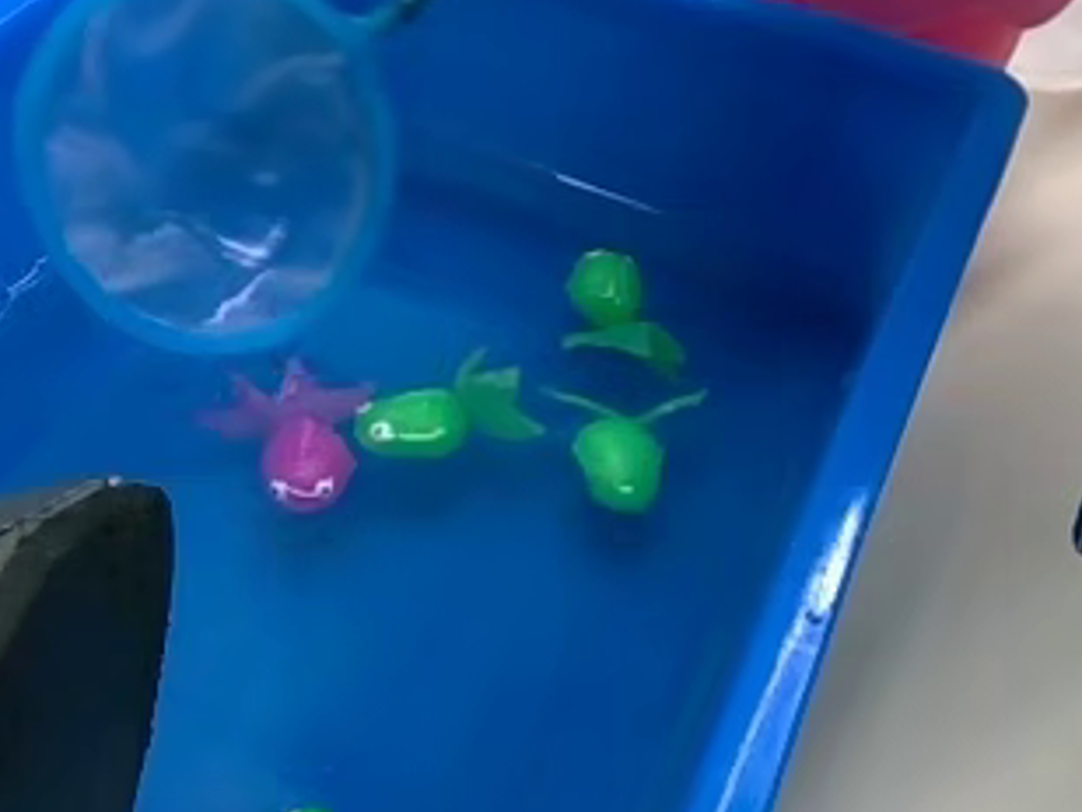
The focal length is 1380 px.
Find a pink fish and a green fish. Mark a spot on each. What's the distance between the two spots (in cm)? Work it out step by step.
Pink fish: pixel (302, 456), depth ≈ 26.5 cm
Green fish: pixel (621, 460), depth ≈ 27.2 cm
Offset across the image ≈ 6.1 cm
Depth offset = 27.2 - 26.5 = 0.7 cm
Straight-line distance = sqrt(offset across the image^2 + depth offset^2) = sqrt(6.1^2 + 0.7^2) = 6.1 cm
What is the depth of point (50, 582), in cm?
7.3
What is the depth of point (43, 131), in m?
0.245
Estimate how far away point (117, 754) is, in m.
0.086
